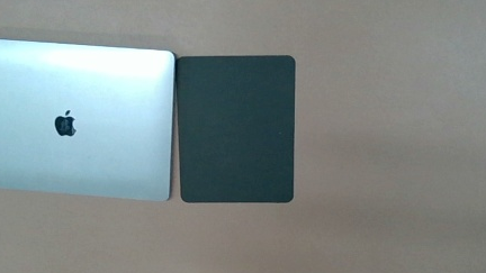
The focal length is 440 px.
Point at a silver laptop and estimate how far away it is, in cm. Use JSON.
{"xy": [59, 117], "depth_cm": 61.2}
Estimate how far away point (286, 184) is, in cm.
63.2
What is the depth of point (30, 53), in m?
0.596
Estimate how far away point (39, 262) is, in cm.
66.5
